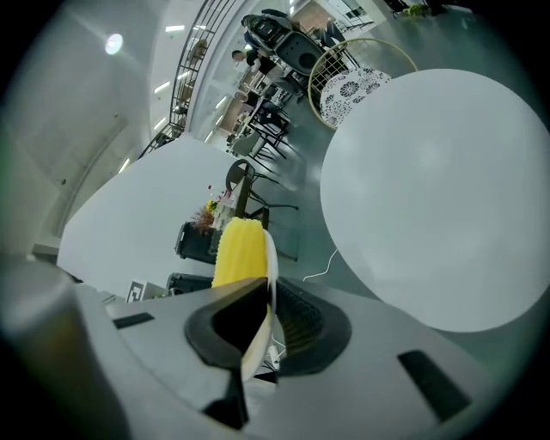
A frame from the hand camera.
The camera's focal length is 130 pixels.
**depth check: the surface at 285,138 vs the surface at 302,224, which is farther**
The surface at 285,138

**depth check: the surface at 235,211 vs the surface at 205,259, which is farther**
The surface at 205,259

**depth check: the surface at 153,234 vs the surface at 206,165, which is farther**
The surface at 206,165

